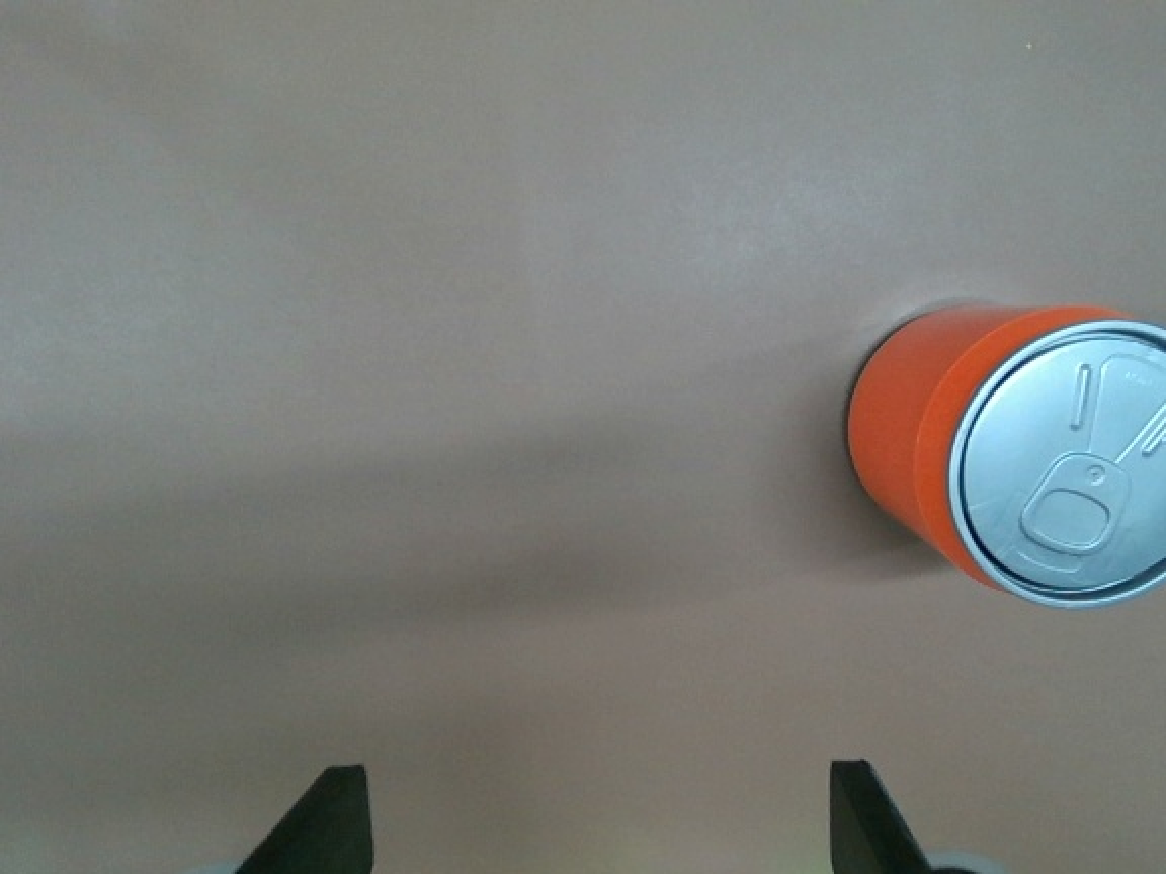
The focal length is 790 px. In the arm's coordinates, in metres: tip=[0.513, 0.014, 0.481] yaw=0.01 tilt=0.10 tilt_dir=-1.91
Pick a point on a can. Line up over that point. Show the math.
Can: at (1033, 456)
Where the gripper would land: (652, 439)
Gap right in the picture: about 0.221 m
Gap up in the picture: about 0.016 m (measured in the arm's xy plane; from this camera angle, the point appears below the landing spot)
Picture right, in the arm's axes = (cos(yaw), sin(yaw)) = (cos(0.01), sin(0.01)) = (1.000, 0.010)
Picture up, in the arm's axes = (-sin(yaw), cos(yaw)) = (-0.010, 1.000)
Move = gap right * picture right + gap up * picture up = 0.221 * (1.000, 0.010) + 0.016 * (-0.010, 1.000) = (0.221, 0.018) m
Target = tip + move = (0.513, 0.014) + (0.221, 0.018) = (0.734, 0.032) m
Length of the move = sqrt(0.221^2 + 0.018^2) = 0.222 m
Lined up to begin with (within 0.02 m)? 0.222 >= 0.02, so no
